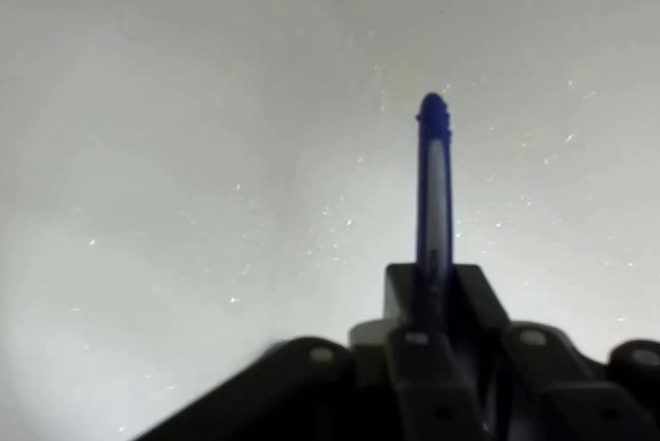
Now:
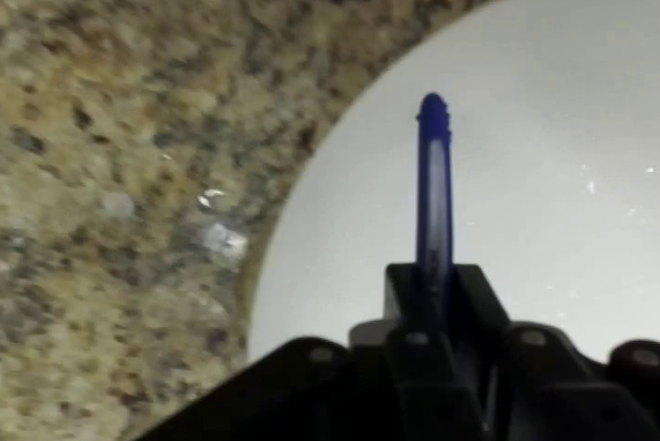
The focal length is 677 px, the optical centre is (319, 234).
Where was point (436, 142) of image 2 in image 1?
moved
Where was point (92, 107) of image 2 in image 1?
out of view
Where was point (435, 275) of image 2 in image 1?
on the gripper
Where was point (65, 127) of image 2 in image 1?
out of view
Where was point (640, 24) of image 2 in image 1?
out of view
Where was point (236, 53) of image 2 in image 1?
out of view
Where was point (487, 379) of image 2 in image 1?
on the gripper
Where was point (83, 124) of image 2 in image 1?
out of view
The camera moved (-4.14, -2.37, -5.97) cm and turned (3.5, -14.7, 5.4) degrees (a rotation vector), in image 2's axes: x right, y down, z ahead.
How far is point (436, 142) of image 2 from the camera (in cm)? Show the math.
Same point in image 1: it moved, so can't triangulate
Estimated depth ≈ 16.8 cm
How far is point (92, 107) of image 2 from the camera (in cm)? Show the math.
Same point in image 1: out of view, so can't triangulate
Estimated depth ≈ 22.7 cm
